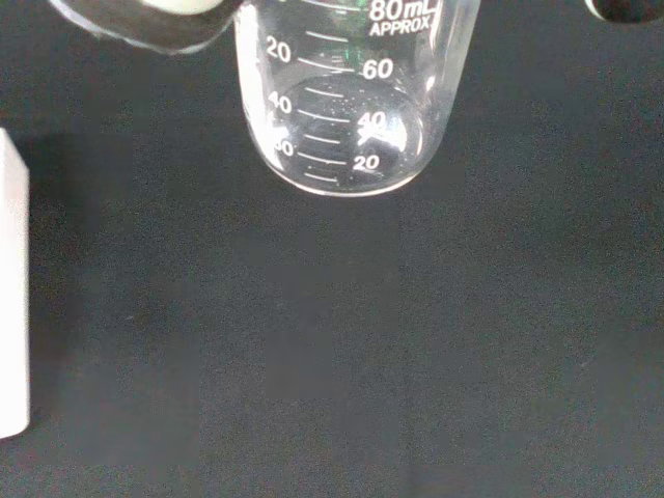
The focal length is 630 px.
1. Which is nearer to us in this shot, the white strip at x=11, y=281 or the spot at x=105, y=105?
The white strip at x=11, y=281.
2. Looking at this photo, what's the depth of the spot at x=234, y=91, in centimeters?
About 54 centimeters.
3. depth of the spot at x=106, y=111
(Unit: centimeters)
About 53 centimeters.
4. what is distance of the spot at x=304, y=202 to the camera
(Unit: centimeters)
About 48 centimeters.
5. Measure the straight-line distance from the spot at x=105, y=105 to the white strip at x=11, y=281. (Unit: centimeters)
About 18 centimeters.
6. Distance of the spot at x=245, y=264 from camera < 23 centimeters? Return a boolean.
False
